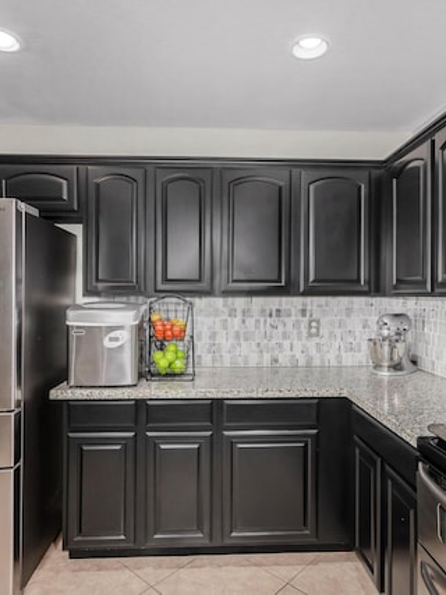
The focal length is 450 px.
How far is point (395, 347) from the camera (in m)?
2.705
